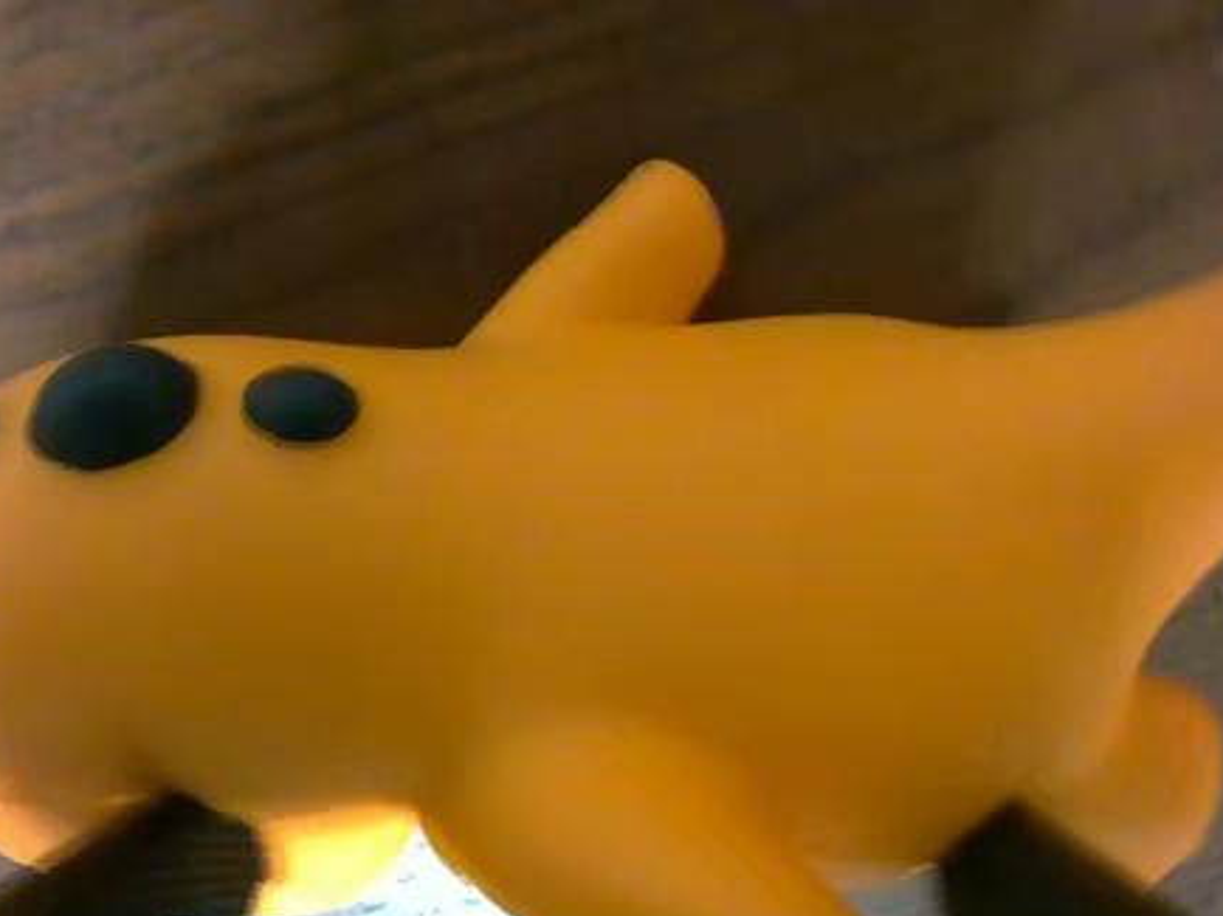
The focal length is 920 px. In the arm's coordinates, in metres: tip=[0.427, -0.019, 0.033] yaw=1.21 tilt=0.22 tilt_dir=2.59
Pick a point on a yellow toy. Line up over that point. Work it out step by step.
Yellow toy: pixel (635, 593)
Where the gripper would land: (589, 838)
Gap right in the picture ≈ 0.003 m
Gap up in the picture ≈ 0.029 m
Picture right, in the arm's axes = (cos(yaw), sin(yaw)) = (cos(1.21), sin(1.21)) = (0.353, 0.936)
Picture up, in the arm's axes = (-sin(yaw), cos(yaw)) = (-0.936, 0.353)
Move = gap right × picture right + gap up × picture up = 0.003 × (0.353, 0.936) + 0.029 × (-0.936, 0.353) = (-0.026, 0.013) m
Target = tip + move = (0.427, -0.019) + (-0.026, 0.013) = (0.401, -0.006) m
Distance to move = √((-0.026)² + 0.013²) = 0.029 m
Lined up before the move (within 0.02 m)? 0.029 ≥ 0.02, so no
